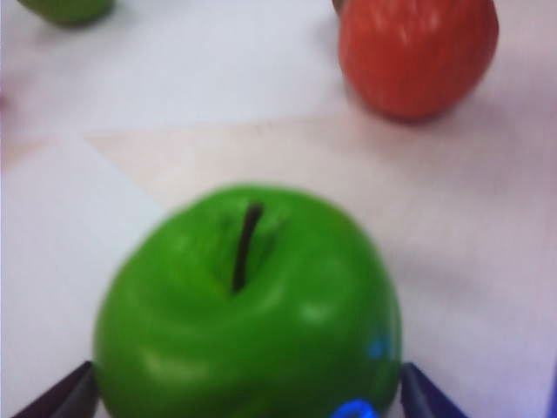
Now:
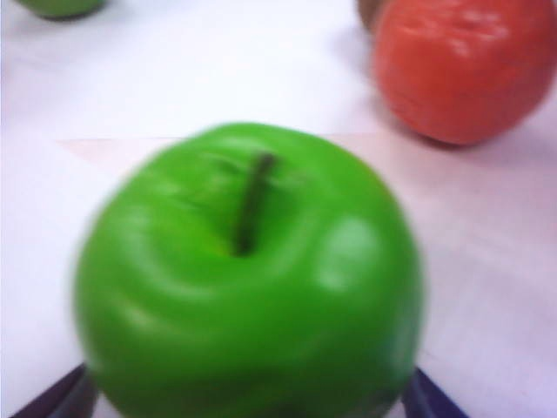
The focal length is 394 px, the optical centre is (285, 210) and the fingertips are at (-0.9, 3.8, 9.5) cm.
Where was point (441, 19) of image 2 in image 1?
[387, 13]
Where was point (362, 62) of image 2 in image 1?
[336, 48]
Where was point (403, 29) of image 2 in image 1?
[358, 22]
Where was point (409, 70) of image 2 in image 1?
[363, 58]
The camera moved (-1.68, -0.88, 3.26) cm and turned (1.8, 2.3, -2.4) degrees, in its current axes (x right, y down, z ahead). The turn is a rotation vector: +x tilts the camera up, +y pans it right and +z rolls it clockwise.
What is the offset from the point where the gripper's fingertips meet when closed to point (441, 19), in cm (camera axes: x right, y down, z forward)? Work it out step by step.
Same point in image 1: (387, 13)
Lens distortion: small
Corrected for the turn = (387, 13) rotated by (-1.8, -2.3, 2.4) degrees = (377, 34)
Parallax in x = 377 - 441 = -64 px
Pixels from centre = 377 - 285 = 92 px
Depth = (focal length * move right - pixels from centre * move ahead) / parallax = (394 * (-1.68) - 92 * 3.26) / (-64) = (-661.92 - 299.92) / (-64) = -961.84 / (-64) = 15.0 cm
Right of the camera = (x - centre x) * depth / focal length = (441 - 285) * 15.0 / 394 = 5.9 cm
Down from the camera = (y - centre y) * depth / focal length = (19 - 210) * 15.0 / 394 = -7.3 cm
From the fingertips = (right, down, depth) - fingertips = (5.9, -7.3, 15.0) - (-0.9, 3.8, 9.5) = (6.8, -11.1, 5.5) cm
Would the fingertips close on that exact spot? no
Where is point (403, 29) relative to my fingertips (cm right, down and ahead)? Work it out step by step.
Same point in image 1: (358, 22)
Lens distortion: small
Corrected for the turn = (358, 22) rotated by (-1.8, -2.3, 2.4) degrees = (348, 41)
Parallax in x = 348 - 403 = -55 px
Pixels from centre = 348 - 285 = 63 px
Depth = (focal length * move right - pixels from centre * move ahead) / parallax = (394 * (-1.68) - 63 * 3.26) / (-55) = (-661.92 - 205.38) / (-55) = -867.3 / (-55) = 15.8 cm
Right of the camera = (x - centre x) * depth / focal length = (403 - 285) * 15.8 / 394 = 4.7 cm
Down from the camera = (y - centre y) * depth / focal length = (29 - 210) * 15.8 / 394 = -7.3 cm
From the fingertips = (right, down, depth) - fingertips = (4.7, -7.3, 15.8) - (-0.9, 3.8, 9.5) = (5.6, -11.1, 6.3) cm
Would the fingertips close on that exact spot? no
